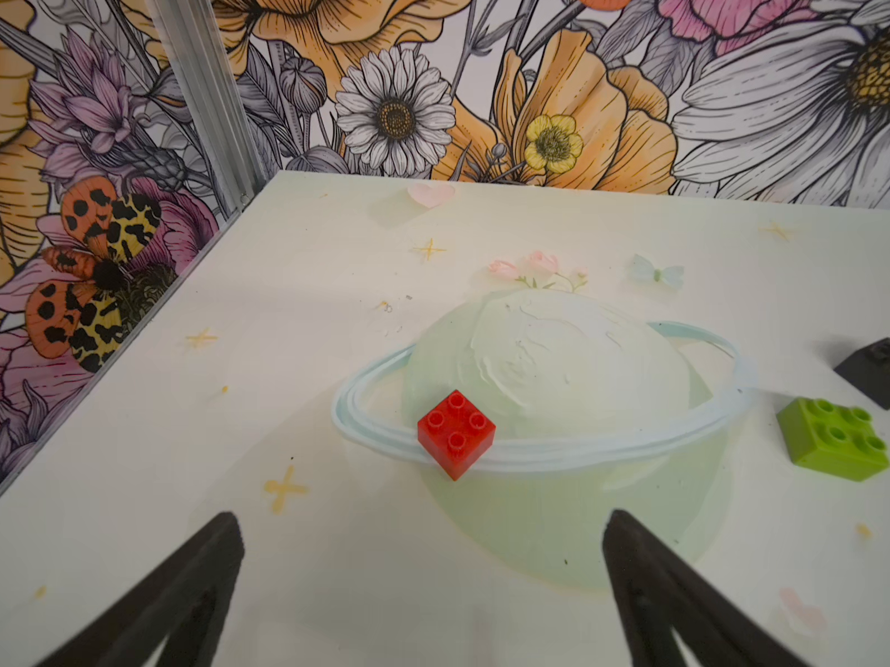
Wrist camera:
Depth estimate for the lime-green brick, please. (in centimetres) approx. 19.5 centimetres
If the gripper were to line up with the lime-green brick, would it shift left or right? right
